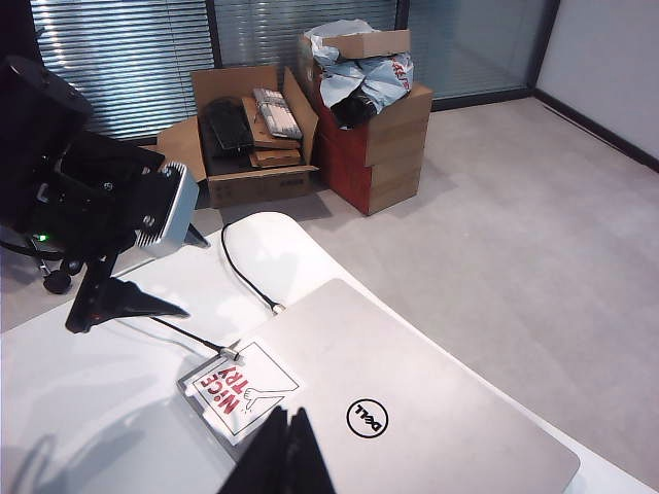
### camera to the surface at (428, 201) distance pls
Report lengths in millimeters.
1966 millimeters

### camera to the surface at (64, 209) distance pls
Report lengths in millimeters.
360 millimeters

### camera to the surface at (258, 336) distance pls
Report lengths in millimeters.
521 millimeters

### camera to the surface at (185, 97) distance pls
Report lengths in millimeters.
2189 millimeters

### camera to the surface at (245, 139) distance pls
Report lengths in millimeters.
1888 millimeters

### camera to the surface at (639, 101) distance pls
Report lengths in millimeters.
2201 millimeters

